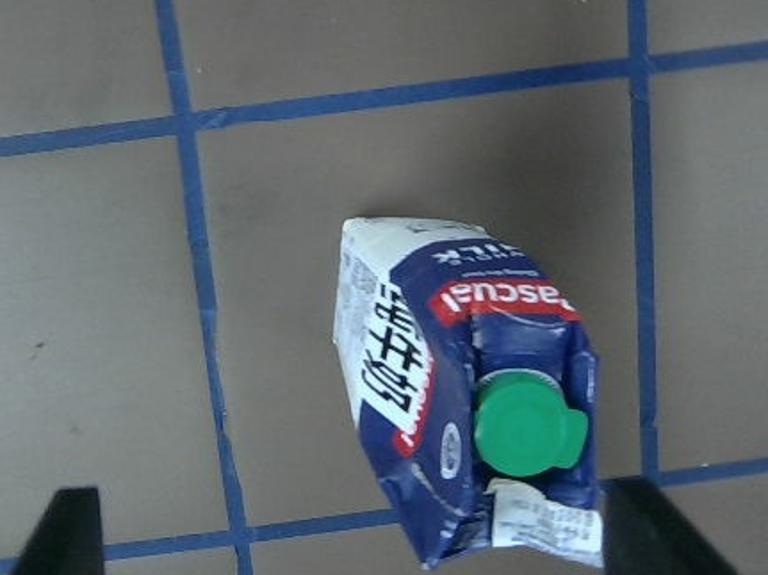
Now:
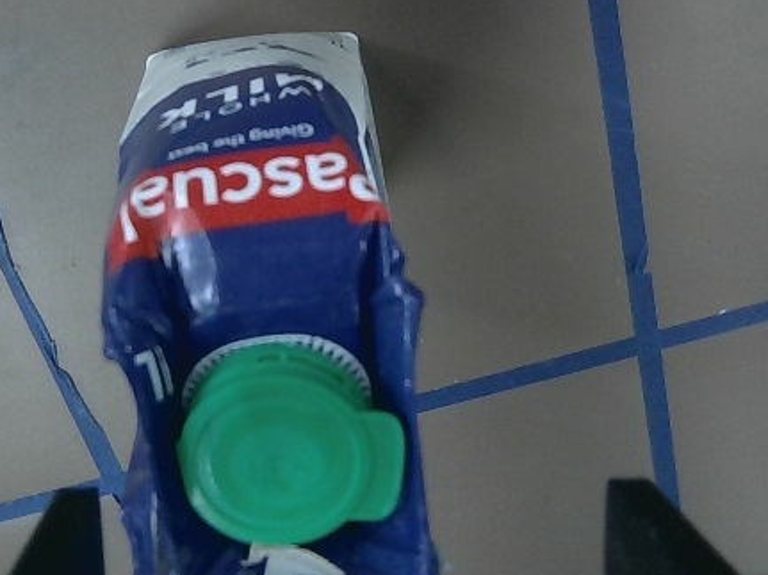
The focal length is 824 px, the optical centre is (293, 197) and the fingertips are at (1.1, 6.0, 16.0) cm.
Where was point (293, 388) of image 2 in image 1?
[538, 391]
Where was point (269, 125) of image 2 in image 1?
[514, 268]
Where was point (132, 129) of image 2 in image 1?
[400, 260]
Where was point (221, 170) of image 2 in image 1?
[496, 285]
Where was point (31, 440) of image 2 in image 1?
[181, 491]
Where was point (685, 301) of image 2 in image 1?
[679, 453]
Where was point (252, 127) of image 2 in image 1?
[504, 267]
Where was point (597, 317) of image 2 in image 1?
[617, 456]
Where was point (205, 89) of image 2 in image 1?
[457, 246]
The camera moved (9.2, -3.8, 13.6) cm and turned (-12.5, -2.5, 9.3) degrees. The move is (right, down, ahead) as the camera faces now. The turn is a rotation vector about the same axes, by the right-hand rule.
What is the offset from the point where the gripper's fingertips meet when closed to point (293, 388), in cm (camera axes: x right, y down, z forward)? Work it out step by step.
Match in image 1: (538, 391)
Lens distortion: small
Corrected for the turn = (538, 391) rotated by (12.5, 2.5, -9.3) degrees = (585, 166)
Parallax in x = 585 - 293 = 292 px
Pixels from centre = 585 - 293 = 292 px
Depth = (focal length * move right - pixels from centre * move ahead) / parallax = (824 * 9.2 - 292 * 13.6) / 292 = (7580.8 - 3971.2) / 292 = 3609.6 / 292 = 12.4 cm
Right of the camera = (x - centre x) * depth / focal length = (293 - 293) * 12.4 / 824 = 0.0 cm
Down from the camera = (y - centre y) * depth / focal length = (388 - 197) * 12.4 / 824 = 2.9 cm
From the fingertips = (right, down, depth) - fingertips = (0.0, 2.9, 12.4) - (1.1, 6.0, 16.0) = (-1.1, -3.1, -3.6) cm
Between the fingers? no
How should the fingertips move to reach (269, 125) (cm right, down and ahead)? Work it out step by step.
Match in image 1: (514, 268)
Lens distortion: small
Corrected for the turn = (514, 268) rotated by (12.5, 2.5, -9.3) degrees = (549, 47)
Parallax in x = 549 - 269 = 280 px
Pixels from centre = 549 - 293 = 256 px
Depth = (focal length * move right - pixels from centre * move ahead) / parallax = (824 * 9.2 - 256 * 13.6) / 280 = (7580.8 - 3481.6) / 280 = 4099.2 / 280 = 14.6 cm
Right of the camera = (x - centre x) * depth / focal length = (269 - 293) * 14.6 / 824 = -0.4 cm
Down from the camera = (y - centre y) * depth / focal length = (125 - 197) * 14.6 / 824 = -1.3 cm
From the fingertips = (right, down, depth) - fingertips = (-0.4, -1.3, 14.6) - (1.1, 6.0, 16.0) = (-1.5, -7.3, -1.4) cm
Between the fingers? no
